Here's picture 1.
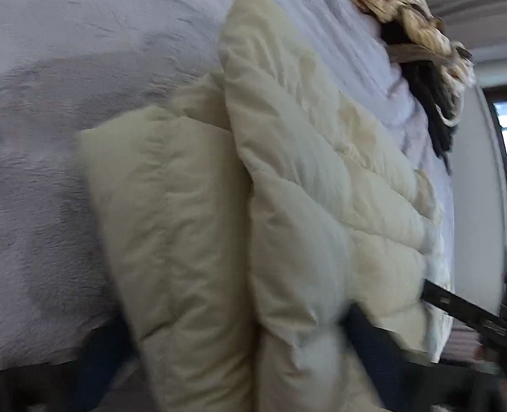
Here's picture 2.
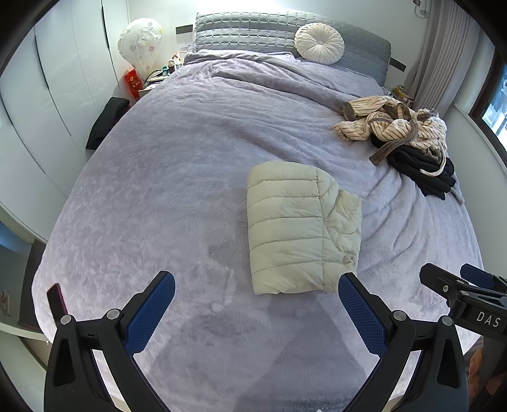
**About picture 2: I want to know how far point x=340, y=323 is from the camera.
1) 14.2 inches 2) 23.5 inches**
1) 14.2 inches

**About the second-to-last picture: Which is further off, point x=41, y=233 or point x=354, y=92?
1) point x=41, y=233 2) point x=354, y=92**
2) point x=354, y=92

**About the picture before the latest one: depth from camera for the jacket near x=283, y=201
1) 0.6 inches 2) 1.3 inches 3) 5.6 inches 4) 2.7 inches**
4) 2.7 inches

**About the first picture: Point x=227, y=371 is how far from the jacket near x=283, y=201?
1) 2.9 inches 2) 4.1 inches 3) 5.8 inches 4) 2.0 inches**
4) 2.0 inches

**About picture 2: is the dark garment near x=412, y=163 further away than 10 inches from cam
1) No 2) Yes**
2) Yes

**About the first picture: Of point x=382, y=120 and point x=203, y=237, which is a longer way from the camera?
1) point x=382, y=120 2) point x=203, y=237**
1) point x=382, y=120

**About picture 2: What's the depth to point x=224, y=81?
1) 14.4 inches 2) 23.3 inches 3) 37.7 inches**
3) 37.7 inches

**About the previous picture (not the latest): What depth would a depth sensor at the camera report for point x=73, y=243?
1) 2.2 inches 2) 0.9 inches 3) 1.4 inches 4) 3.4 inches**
4) 3.4 inches

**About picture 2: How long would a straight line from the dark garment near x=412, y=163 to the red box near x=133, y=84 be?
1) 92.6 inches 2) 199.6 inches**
1) 92.6 inches

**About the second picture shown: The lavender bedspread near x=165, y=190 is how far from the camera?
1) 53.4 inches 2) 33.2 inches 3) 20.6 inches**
3) 20.6 inches

